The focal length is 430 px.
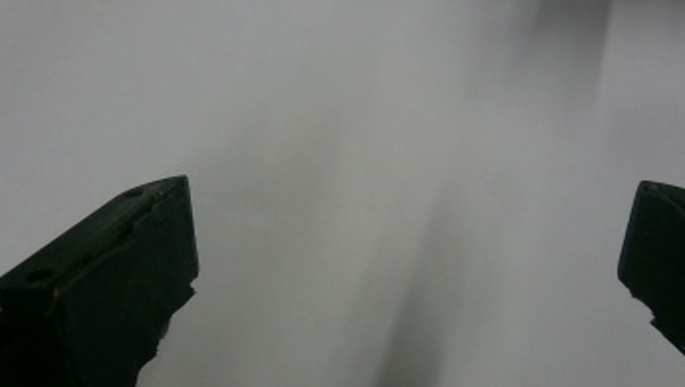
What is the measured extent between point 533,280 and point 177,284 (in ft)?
0.477

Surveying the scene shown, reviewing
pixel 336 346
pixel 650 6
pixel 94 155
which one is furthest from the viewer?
pixel 650 6

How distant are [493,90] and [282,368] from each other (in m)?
0.164

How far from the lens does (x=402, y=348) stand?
164 millimetres

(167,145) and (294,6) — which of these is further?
(294,6)

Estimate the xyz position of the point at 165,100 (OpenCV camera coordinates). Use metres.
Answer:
(-0.084, -0.045, 0.210)

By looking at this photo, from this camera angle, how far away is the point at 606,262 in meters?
0.179

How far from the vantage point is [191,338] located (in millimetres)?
164

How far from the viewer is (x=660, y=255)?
75mm

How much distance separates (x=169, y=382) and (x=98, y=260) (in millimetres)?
112

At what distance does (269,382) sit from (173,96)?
138 mm

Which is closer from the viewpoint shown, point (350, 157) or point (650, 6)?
point (350, 157)

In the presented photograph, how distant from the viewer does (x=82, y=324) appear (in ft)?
0.203

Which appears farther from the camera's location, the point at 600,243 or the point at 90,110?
the point at 90,110

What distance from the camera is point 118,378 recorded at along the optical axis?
0.069 m

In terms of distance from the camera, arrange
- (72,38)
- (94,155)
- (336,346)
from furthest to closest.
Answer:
(72,38), (94,155), (336,346)

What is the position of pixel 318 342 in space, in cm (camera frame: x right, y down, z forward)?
(-0.9, 5.6, 16.4)

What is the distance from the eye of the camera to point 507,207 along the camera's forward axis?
190 mm

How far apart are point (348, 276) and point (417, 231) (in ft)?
0.117

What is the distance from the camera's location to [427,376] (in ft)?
0.525

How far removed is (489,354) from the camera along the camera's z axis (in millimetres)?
163

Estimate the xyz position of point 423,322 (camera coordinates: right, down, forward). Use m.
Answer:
(0.032, 0.050, 0.168)

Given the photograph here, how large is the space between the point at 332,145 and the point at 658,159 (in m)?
0.159
